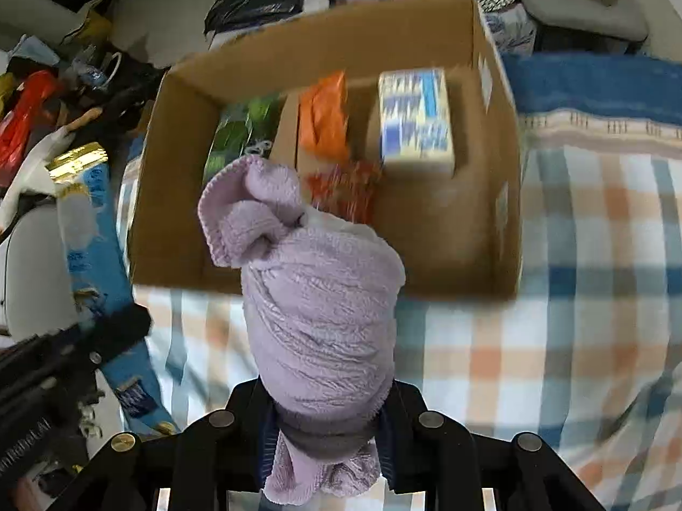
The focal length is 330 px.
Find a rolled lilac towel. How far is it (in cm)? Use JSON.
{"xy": [322, 315], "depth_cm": 7.8}
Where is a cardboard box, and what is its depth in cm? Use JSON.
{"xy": [489, 67], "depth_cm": 20.0}
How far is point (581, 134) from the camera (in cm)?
22.9
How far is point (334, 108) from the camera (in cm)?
27.9
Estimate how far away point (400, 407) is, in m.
0.087
